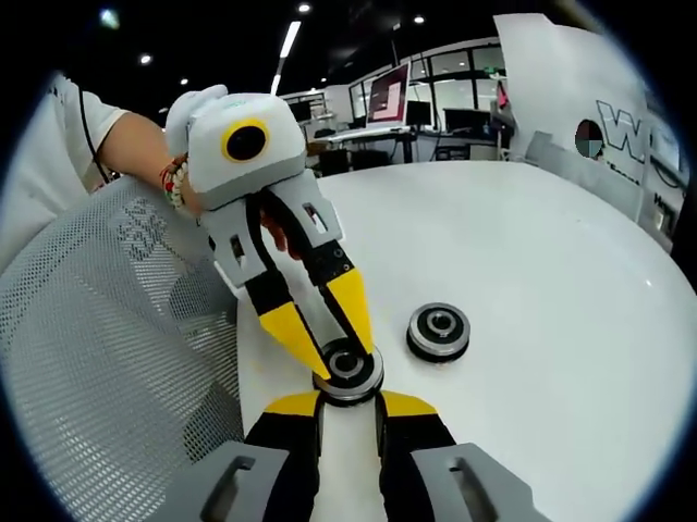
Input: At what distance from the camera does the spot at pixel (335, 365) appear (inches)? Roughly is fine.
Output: The distance from the camera to the spot at pixel (335, 365) comes out to 5in.
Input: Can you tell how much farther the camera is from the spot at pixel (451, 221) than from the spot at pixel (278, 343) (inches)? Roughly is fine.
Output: The difference in camera distance, the spot at pixel (451, 221) minus the spot at pixel (278, 343), is 5in.
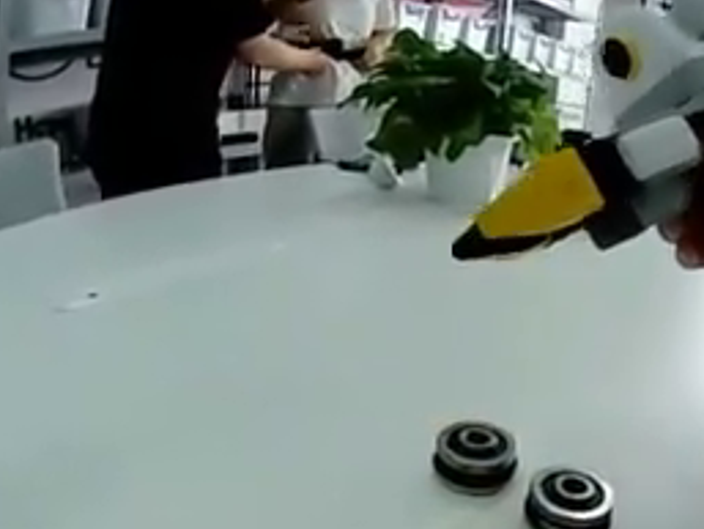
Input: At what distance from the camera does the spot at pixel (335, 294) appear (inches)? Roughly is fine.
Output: The distance from the camera to the spot at pixel (335, 294) comes out to 22in.
